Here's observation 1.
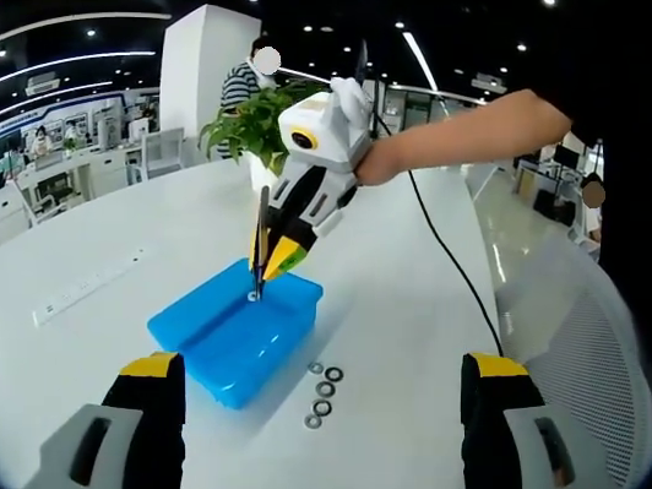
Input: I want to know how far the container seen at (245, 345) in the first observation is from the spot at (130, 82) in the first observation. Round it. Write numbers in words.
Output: Six hundred twenty-eight centimetres
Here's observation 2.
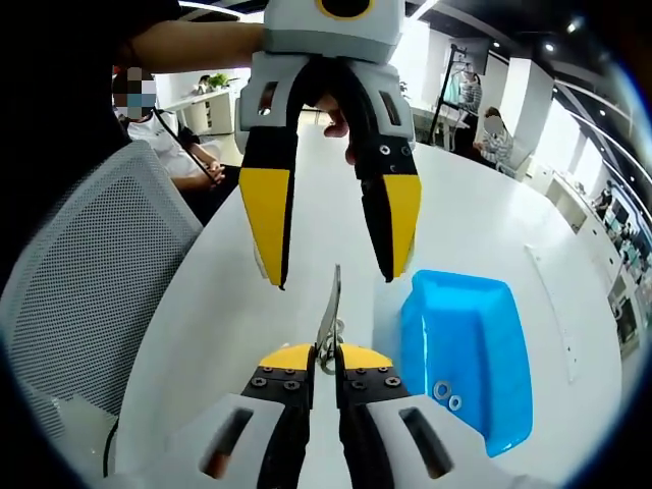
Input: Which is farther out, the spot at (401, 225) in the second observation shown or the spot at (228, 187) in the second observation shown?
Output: The spot at (228, 187) in the second observation shown
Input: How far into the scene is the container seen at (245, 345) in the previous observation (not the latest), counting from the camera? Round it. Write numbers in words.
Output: Twenty-seven centimetres
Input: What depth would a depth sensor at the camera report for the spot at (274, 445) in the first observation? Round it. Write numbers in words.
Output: Seventeen centimetres
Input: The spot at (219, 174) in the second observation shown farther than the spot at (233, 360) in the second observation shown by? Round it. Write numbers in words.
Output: Fifty-six centimetres
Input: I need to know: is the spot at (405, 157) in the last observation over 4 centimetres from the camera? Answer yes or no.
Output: Yes
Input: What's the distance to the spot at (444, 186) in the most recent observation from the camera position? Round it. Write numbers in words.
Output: Forty-one centimetres
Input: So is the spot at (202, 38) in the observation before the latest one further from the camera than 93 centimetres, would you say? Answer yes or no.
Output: Yes
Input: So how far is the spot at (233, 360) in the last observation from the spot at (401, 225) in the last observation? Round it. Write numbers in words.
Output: Seventeen centimetres
